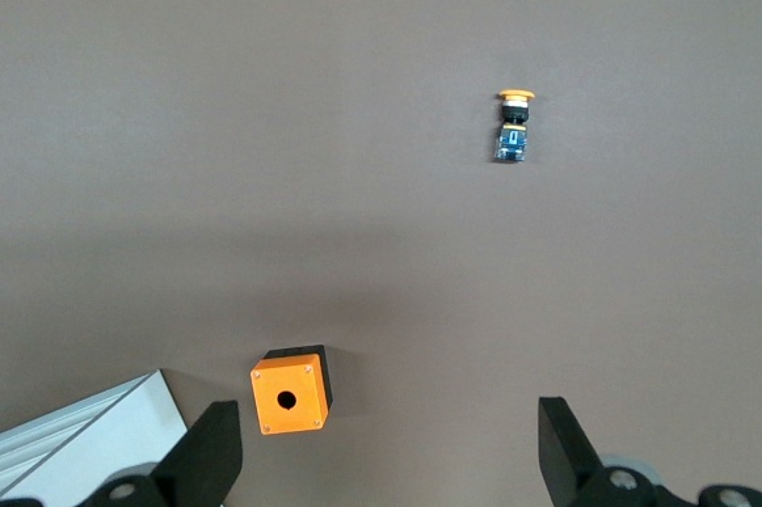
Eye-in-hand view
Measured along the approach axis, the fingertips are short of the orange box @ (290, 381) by 390 mm.
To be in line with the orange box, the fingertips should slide 134 mm left.
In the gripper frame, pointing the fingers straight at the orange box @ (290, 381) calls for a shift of 134 mm left and 165 mm down.
